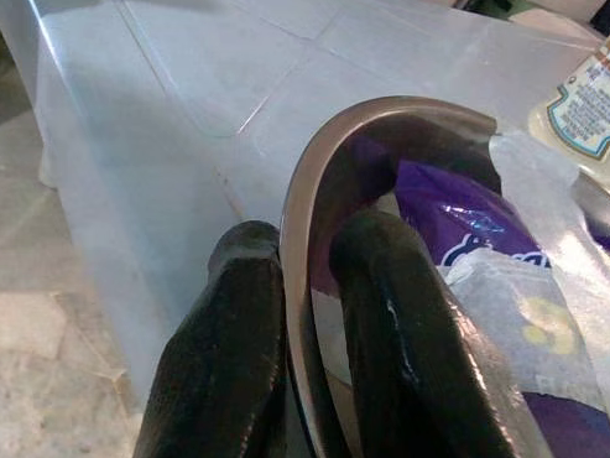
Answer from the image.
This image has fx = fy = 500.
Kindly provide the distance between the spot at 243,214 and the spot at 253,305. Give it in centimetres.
Best guess: 8.6 centimetres.

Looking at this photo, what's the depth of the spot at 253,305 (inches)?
Somewhere near 2.7 inches.

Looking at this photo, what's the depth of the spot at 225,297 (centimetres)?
Roughly 7.0 centimetres.

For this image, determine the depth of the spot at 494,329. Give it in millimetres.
Looks like 111 millimetres.

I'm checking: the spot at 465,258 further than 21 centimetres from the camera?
no

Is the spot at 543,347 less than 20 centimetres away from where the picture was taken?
yes

